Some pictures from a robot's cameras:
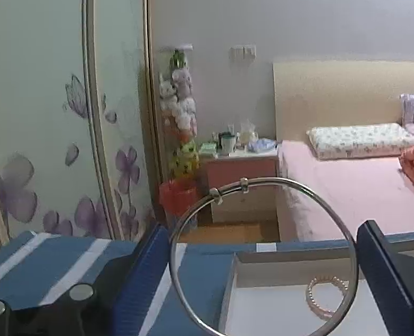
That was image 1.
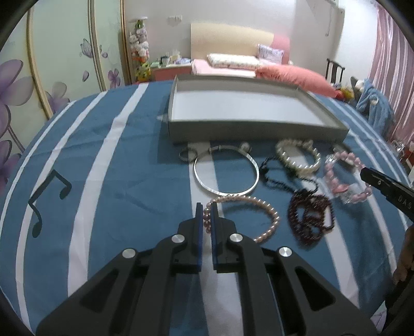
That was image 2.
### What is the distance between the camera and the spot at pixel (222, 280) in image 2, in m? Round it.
0.1 metres

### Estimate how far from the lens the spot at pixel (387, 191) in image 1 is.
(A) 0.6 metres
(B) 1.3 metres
B

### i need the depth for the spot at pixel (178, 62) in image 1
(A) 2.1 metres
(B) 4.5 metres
A

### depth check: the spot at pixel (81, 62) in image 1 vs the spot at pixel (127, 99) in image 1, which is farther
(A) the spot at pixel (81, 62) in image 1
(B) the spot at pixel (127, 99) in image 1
B

